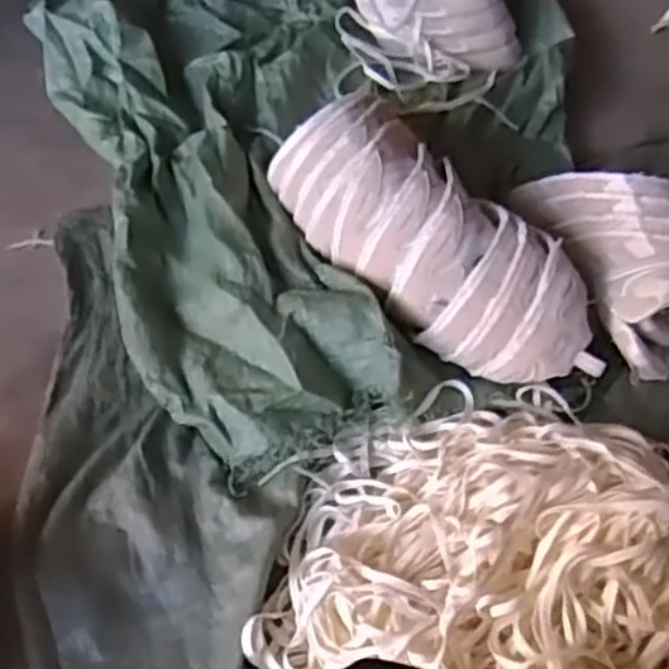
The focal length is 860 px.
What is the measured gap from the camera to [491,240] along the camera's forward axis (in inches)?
35.05

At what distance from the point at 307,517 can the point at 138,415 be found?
0.218 m

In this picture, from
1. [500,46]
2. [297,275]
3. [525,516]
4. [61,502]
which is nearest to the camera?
[525,516]

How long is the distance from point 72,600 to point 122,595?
44 mm

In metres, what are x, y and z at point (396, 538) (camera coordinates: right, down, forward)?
(0.058, 0.188, 0.784)

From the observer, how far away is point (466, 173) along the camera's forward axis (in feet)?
3.461

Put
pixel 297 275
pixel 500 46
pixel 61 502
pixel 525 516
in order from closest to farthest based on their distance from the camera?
1. pixel 525 516
2. pixel 61 502
3. pixel 297 275
4. pixel 500 46

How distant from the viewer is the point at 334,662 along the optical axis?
2.352 feet

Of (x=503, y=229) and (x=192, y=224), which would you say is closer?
(x=503, y=229)

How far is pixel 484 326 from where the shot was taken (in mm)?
882

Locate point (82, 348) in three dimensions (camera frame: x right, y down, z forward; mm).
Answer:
(-278, 17, 979)

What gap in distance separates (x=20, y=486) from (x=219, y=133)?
0.498m

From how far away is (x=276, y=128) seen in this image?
3.734ft

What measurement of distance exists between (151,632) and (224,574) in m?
0.082

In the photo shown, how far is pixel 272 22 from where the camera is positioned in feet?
4.337

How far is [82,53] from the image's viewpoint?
1.235 meters

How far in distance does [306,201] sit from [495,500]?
0.407 meters

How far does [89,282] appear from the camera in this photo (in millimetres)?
1030

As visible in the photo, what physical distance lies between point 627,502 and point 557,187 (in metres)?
0.441

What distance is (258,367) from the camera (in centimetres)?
89.2

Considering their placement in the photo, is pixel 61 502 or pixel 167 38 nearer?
pixel 61 502

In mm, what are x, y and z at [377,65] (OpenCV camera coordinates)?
(62, -373, 1229)
